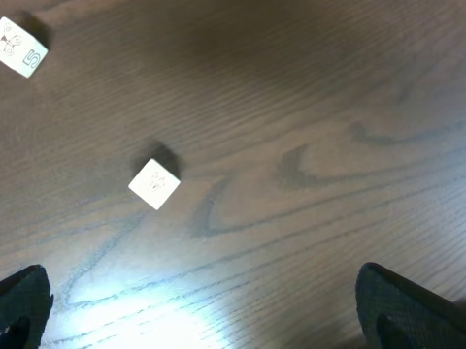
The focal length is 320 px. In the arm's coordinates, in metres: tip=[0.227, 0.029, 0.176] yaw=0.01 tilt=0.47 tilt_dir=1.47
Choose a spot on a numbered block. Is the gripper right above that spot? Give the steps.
Numbered block: pixel (10, 44)
Where the gripper would land: (186, 219)
Gap right in the image ≈ -0.140 m
Gap up in the image ≈ 0.140 m
Image right, in the arm's axes = (cos(yaw), sin(yaw)) = (cos(0.01), sin(0.01)) = (1.000, 0.010)
Image up, in the arm's axes = (-sin(yaw), cos(yaw)) = (-0.010, 1.000)
Move = gap right × image right + gap up × image up = -0.140 × (1.000, 0.010) + 0.140 × (-0.010, 1.000) = (-0.141, 0.139) m
New position = tip + move = (0.227, 0.029) + (-0.141, 0.139) = (0.086, 0.168) m
Length of the move = √((-0.141)² + 0.139²) = 0.198 m
Lined up (within 0.02 m)? 0.198 ≥ 0.02, so no
